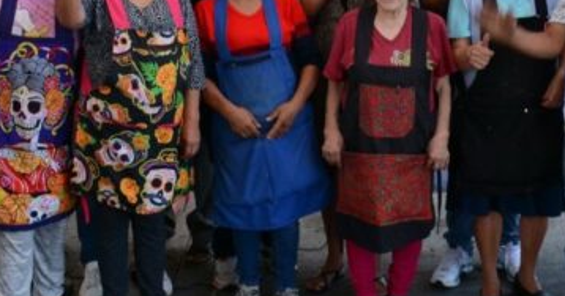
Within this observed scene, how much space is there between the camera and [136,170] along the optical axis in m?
3.38

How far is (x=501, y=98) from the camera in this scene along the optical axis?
3.50 m

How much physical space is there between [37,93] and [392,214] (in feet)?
4.64

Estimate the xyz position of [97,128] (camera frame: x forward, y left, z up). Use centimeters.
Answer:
(337, 68, 8)

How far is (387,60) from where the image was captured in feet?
11.3

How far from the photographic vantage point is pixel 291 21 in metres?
3.66

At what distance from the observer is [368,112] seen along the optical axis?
348cm

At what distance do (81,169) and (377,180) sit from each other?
1130 mm

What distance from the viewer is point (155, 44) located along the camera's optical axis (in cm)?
333

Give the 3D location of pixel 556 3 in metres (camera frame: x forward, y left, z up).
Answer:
(3.42, -1.09, 0.58)

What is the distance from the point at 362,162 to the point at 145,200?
84 cm

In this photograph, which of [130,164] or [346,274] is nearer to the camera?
[130,164]

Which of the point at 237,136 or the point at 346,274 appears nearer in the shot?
the point at 237,136

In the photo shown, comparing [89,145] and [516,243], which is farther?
[516,243]

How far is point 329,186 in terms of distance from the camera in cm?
381

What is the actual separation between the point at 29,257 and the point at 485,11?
1.96m

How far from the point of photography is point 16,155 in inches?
133

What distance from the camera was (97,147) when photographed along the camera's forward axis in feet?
11.1

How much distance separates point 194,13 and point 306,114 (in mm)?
621

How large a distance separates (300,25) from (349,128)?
1.62 feet

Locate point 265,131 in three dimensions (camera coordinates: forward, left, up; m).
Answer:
(3.63, 0.07, 0.07)
